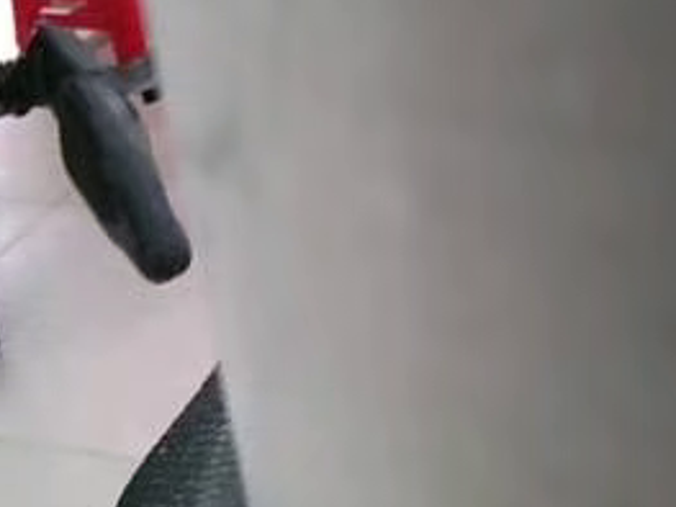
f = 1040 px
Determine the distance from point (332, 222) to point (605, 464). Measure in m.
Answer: 0.019 m
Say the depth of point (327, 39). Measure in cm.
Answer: 5.1 cm
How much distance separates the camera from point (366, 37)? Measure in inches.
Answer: 1.9 in
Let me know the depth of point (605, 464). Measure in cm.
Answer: 5.3 cm
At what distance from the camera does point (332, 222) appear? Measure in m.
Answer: 0.055 m
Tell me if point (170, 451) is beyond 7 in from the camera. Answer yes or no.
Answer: no
